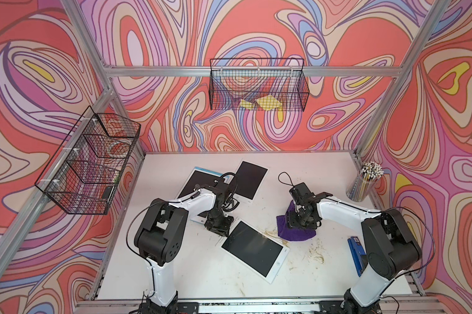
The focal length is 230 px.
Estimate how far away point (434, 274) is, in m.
0.789
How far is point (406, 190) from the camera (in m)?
0.912
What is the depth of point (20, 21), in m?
0.577
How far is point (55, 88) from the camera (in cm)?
68.8
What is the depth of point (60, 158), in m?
0.692
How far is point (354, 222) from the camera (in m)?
0.552
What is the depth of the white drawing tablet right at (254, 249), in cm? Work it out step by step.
Endpoints: (243, 265), (266, 233)
True size ≈ 15.4 cm
Size in the image = √((266 - 243)² + (265 - 233)²) = 39 px
Depth = focal length × true size / size in the image = 230 × 15.4 / 39 = 90.8 cm
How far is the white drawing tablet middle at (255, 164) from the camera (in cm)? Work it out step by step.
Endpoints: (242, 159), (268, 168)
True size ≈ 14.5 cm
Size in the image = √((268 - 242)² + (168 - 159)²) = 28 px
Depth = focal length × true size / size in the image = 230 × 14.5 / 28 = 119.1 cm
